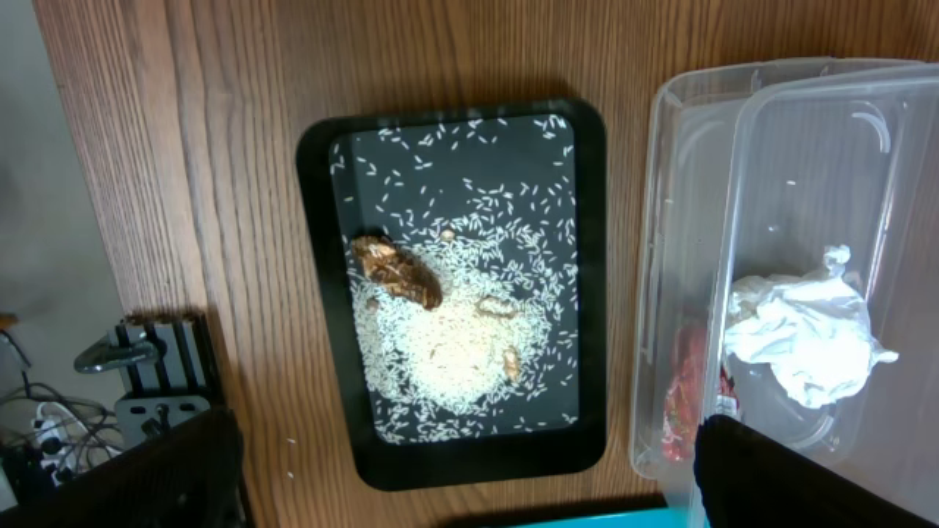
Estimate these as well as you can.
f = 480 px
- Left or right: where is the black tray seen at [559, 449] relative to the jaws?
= right
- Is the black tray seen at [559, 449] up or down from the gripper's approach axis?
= down
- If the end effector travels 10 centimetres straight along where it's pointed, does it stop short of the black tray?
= yes
